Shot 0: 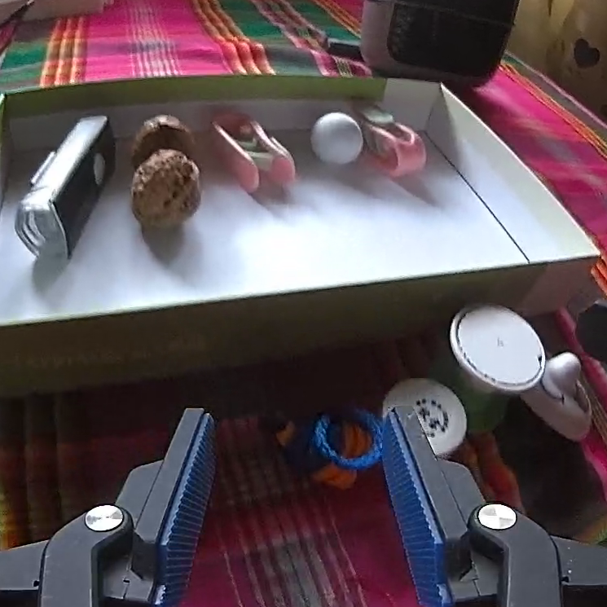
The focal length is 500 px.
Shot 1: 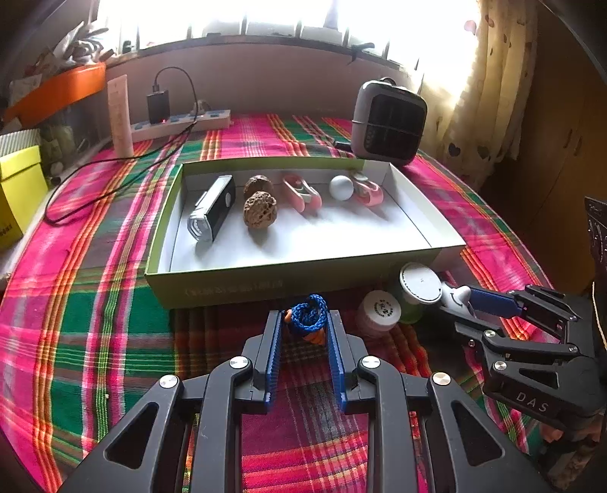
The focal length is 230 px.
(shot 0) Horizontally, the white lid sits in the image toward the right.
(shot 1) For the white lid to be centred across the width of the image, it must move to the left.
